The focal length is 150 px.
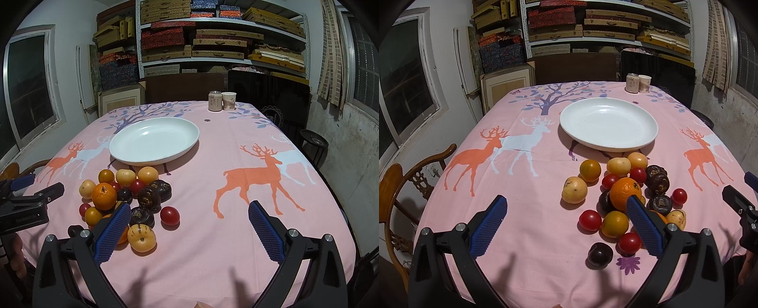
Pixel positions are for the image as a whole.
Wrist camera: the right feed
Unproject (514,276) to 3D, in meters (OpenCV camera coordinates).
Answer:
(-0.068, 0.158, 0.133)

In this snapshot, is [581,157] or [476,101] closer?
[581,157]

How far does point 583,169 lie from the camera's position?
0.784ft

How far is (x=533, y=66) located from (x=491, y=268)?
1530mm

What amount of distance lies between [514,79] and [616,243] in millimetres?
1568

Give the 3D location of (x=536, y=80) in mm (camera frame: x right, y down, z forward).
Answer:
(-302, -781, 1341)

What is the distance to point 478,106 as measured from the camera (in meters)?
1.422

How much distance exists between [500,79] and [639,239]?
5.464 ft

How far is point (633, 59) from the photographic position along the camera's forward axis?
106.6 cm

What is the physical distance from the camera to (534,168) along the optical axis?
11.06 inches

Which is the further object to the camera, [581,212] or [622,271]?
[581,212]

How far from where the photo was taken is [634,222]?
90 mm

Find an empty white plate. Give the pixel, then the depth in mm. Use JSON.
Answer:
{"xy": [608, 125], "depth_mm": 371}

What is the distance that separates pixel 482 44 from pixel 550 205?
1.899 m

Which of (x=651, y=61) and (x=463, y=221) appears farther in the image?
(x=651, y=61)

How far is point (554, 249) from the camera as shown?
6.57 inches

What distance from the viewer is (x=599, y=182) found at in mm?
251

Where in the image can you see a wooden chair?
(406, 178)

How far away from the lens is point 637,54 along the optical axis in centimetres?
102.8
